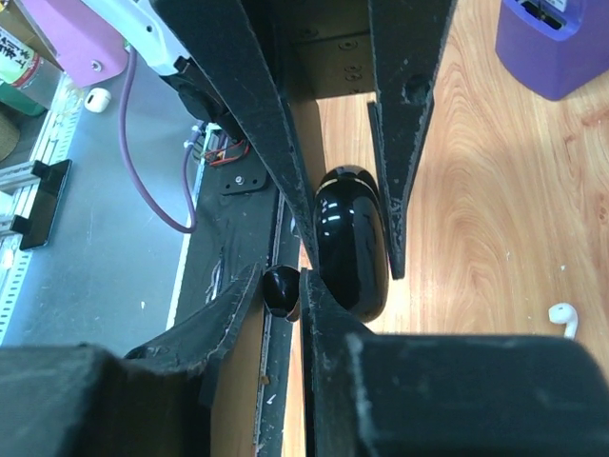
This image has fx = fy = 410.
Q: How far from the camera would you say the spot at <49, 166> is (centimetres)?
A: ~73.3 cm
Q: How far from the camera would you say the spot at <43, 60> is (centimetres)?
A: ~73.0 cm
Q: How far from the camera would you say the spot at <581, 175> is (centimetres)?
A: ~34.1 cm
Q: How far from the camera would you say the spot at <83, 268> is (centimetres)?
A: ~59.1 cm
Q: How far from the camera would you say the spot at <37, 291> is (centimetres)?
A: ~62.2 cm
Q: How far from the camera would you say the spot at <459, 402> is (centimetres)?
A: ~3.2 cm
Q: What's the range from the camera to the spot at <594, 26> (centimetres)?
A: ~32.3 cm
